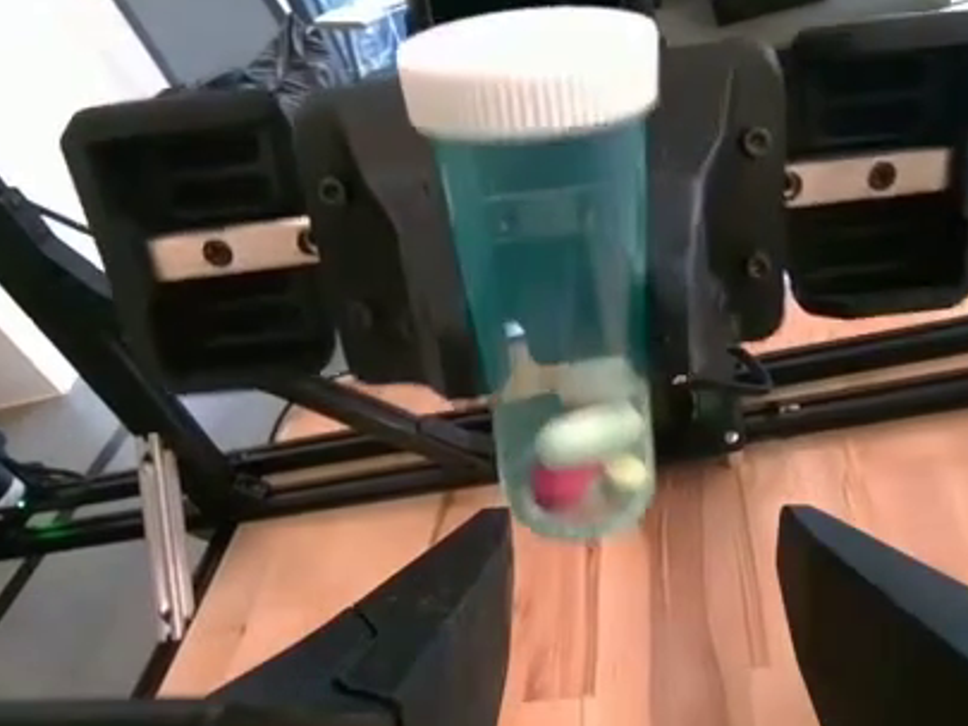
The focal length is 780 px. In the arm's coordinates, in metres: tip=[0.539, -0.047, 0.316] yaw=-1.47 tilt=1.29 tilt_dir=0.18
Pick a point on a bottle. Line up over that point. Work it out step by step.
Bottle: at (534, 287)
Going straight down, the gripper lands: below the image
Gap right in the image ≈ -0.007 m
Gap up in the image ≈ 0.010 m
Image right, in the arm's axes = (cos(yaw), sin(yaw)) = (cos(-1.47), sin(-1.47)) = (0.101, -0.995)
Image up, in the arm's axes = (-sin(yaw), cos(yaw)) = (0.995, 0.101)
Move = gap right × image right + gap up × image up = -0.007 × (0.101, -0.995) + 0.010 × (0.995, 0.101) = (0.009, 0.008) m
New position = tip + move = (0.539, -0.047) + (0.009, 0.008) = (0.548, -0.039) m
Distance to move = √(0.009² + 0.008²) = 0.012 m
Lined up before moving (within 0.02 m)? 0.012 < 0.02, so yes
